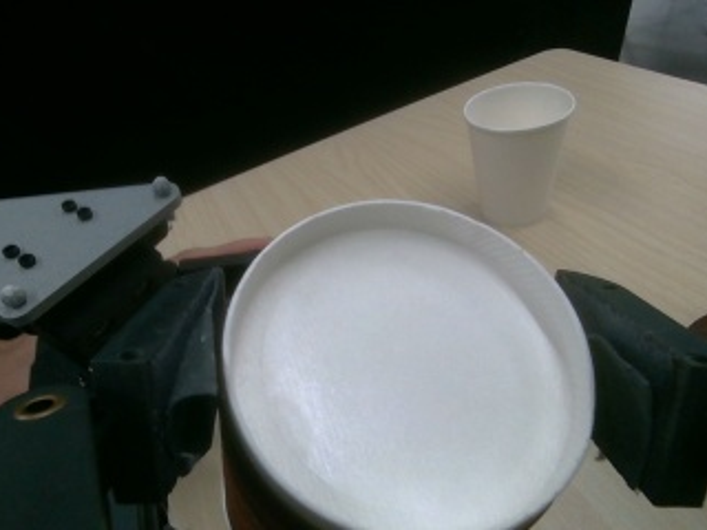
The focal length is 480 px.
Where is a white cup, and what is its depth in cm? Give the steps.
Position in the image: (515, 113)
Endpoints: (516, 82), (538, 220)
Size in pixels = √((538 − 516)² + (220 − 82)²) = 140 px
True size ≈ 10.8 cm
Distance from the camera = focal length × true size ÷ size in pixels = 480 × 10.8 ÷ 140 = 37.0 cm
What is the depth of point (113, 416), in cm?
6.4
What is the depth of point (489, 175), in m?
0.359
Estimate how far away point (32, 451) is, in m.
0.053
